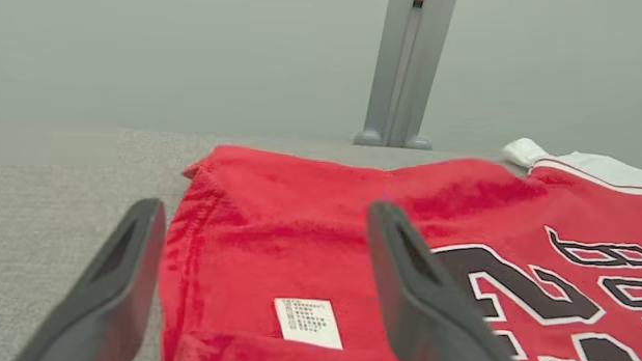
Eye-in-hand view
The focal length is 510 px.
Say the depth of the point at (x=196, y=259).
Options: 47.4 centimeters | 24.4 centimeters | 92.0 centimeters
24.4 centimeters
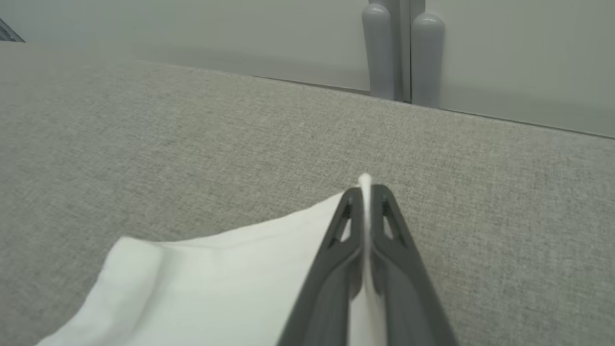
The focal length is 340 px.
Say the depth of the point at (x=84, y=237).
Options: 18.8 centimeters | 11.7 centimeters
18.8 centimeters
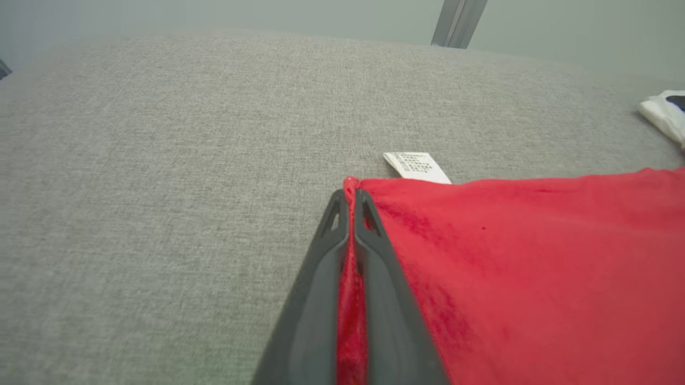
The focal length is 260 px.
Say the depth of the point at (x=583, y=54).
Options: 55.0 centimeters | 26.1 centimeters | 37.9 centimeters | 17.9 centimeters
55.0 centimeters
